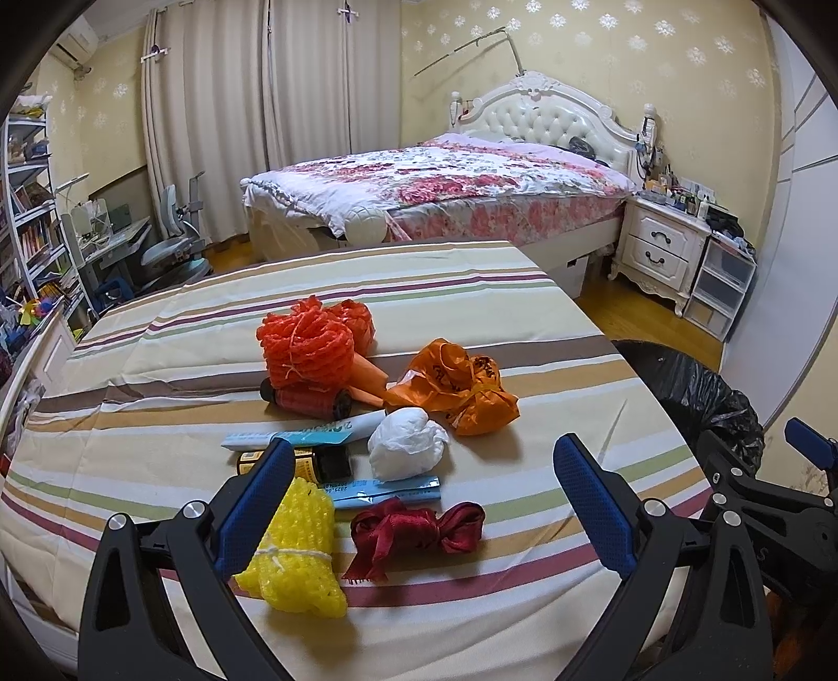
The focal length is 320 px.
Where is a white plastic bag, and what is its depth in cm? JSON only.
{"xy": [408, 443], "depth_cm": 16.2}
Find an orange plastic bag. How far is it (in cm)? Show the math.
Position in the image: (443, 379)
Endpoints: (446, 420), (470, 357)
Apparent size = sqrt((470 - 446)^2 + (420 - 357)^2) = 67 px
Physical size ≈ 4.5 cm
Distance = focal length * physical size / apparent size = 320 * 4.5 / 67 = 21.5 cm
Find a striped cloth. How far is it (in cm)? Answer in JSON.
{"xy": [542, 604], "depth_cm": 11.7}
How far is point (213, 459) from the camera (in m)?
0.187
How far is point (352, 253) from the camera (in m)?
0.446
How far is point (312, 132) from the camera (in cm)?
229.1
